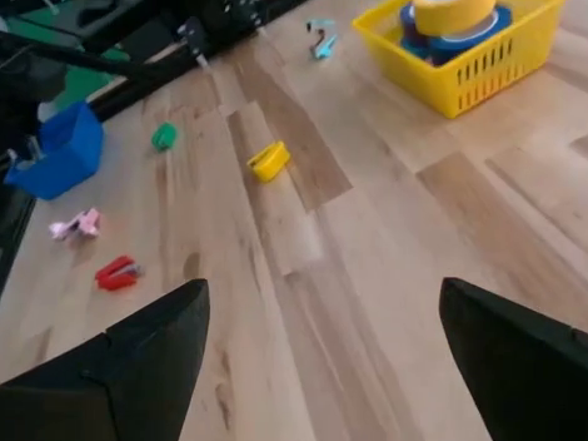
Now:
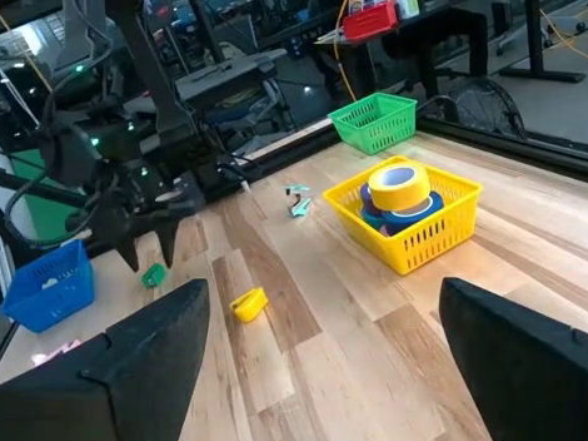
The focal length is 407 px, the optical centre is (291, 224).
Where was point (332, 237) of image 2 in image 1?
[363, 79]
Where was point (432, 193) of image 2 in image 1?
[497, 6]
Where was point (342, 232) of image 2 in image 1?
[375, 72]
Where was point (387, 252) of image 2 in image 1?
[432, 90]
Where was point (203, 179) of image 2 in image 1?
[209, 24]
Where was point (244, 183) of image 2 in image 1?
[258, 24]
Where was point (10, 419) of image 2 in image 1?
on the gripper
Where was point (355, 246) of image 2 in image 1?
[392, 87]
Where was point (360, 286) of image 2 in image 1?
[398, 134]
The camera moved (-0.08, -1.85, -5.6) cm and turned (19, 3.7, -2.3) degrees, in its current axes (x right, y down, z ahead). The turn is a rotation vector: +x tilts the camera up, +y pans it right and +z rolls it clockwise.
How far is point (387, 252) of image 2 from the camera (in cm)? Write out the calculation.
In image 1: (432, 90)
Lens distortion: small
Without the rotation = (432, 90) rotated by (-19, -3.7, 2.3) degrees = (399, 235)
Shift in y = 235 - 252 = -17 px
Pixels from centre = 235 - 224 = 11 px
Depth = (focal length * move down - pixels from centre * move ahead) / shift = (407 * (-1.85) - 11 * (-5.6)) / (-17) = (-752.95 - (-61.6)) / (-17) = -691.35 / (-17) = 40.7 cm
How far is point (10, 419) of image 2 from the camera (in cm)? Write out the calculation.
In image 1: it moves with the camera, so can't triangulate
Depth ≈ 4.0 cm
